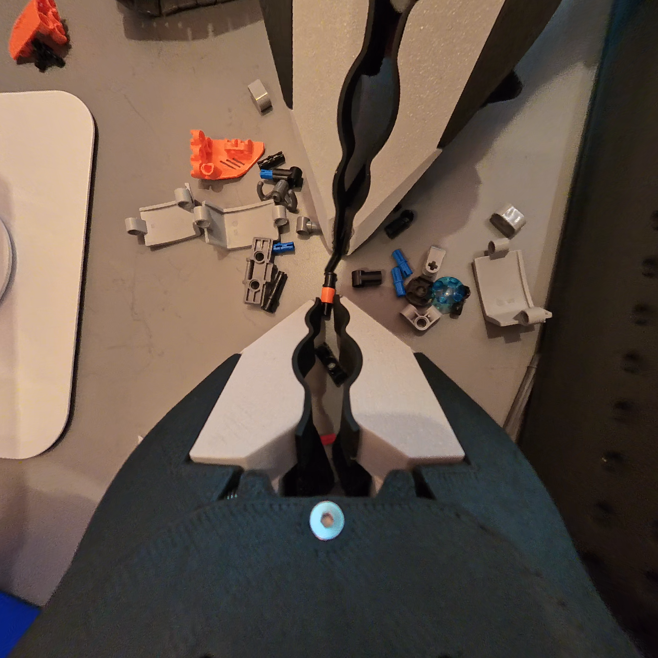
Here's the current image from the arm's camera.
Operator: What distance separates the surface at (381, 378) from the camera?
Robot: 8.4 cm
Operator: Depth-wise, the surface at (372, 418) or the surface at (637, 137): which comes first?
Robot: the surface at (372, 418)
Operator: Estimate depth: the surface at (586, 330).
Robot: 12.6 cm
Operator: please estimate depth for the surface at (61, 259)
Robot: 16.8 cm
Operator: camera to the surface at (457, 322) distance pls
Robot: 14.9 cm
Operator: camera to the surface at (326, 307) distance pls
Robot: 14.6 cm
